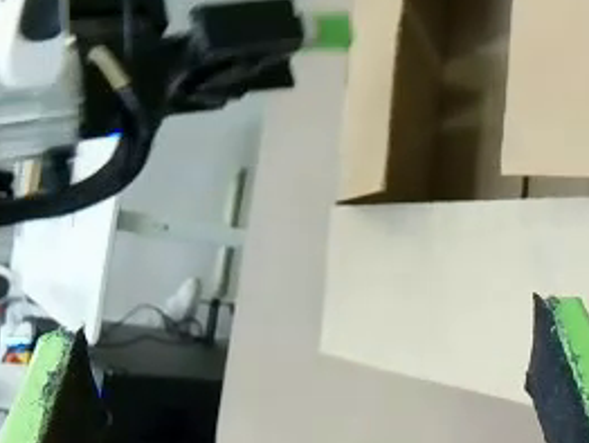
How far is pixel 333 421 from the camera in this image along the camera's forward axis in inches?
35.71

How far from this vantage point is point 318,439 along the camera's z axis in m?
0.927

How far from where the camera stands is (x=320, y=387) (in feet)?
3.119

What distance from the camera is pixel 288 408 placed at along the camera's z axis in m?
1.014

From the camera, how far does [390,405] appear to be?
0.805 m
